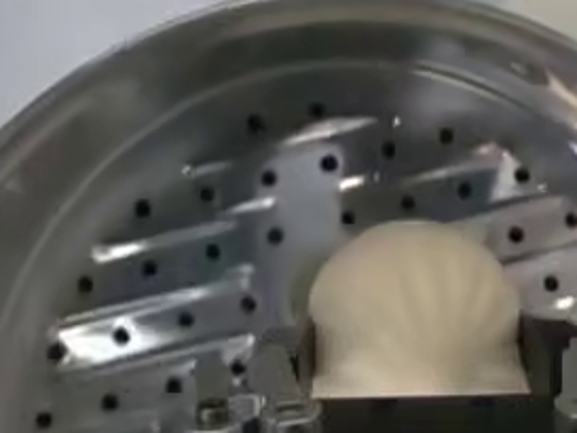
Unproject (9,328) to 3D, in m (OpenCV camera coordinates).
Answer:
(-0.098, 0.040, 0.269)

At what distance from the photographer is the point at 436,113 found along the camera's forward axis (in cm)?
26.0

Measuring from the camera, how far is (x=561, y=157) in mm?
252

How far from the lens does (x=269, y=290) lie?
0.279 metres

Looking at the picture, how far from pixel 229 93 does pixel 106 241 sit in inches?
2.87

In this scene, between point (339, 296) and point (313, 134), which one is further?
point (313, 134)

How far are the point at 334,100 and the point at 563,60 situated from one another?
86 millimetres

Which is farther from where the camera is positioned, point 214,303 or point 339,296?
point 214,303

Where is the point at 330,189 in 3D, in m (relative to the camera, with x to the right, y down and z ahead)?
(0.017, -0.011, 0.271)

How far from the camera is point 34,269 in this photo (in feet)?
0.877

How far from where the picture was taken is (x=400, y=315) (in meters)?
0.230

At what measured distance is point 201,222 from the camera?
0.903 feet

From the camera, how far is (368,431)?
0.150 metres

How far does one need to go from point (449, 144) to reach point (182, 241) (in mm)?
109

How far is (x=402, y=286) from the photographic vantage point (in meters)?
0.232

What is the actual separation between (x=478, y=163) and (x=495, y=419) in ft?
0.438
